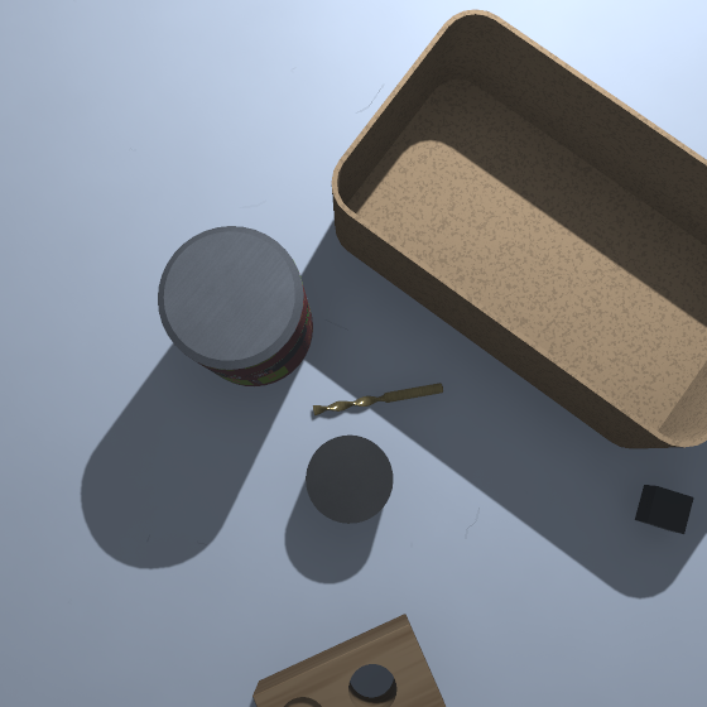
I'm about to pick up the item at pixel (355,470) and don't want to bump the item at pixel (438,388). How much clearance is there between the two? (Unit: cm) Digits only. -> 1.6
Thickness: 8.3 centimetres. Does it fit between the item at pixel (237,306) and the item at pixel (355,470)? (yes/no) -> no
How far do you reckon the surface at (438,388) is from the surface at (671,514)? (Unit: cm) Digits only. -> 15.5
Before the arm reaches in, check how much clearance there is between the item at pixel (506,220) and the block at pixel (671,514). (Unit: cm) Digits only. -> 2.3
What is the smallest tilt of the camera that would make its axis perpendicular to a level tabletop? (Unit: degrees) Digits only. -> 7
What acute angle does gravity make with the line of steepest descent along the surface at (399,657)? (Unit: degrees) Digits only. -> 90
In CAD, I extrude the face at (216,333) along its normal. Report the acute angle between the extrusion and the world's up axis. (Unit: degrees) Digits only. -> 0
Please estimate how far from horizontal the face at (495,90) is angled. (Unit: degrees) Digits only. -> 89
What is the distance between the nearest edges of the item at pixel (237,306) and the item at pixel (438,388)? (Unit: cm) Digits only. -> 2.4
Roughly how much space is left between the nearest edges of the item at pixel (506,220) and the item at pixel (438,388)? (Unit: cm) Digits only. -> 3.3
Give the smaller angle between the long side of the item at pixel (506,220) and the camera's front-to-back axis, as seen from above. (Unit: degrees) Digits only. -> 54
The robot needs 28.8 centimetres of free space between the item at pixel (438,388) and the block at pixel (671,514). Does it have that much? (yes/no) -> no
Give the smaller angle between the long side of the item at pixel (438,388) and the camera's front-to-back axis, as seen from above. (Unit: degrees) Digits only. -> 80
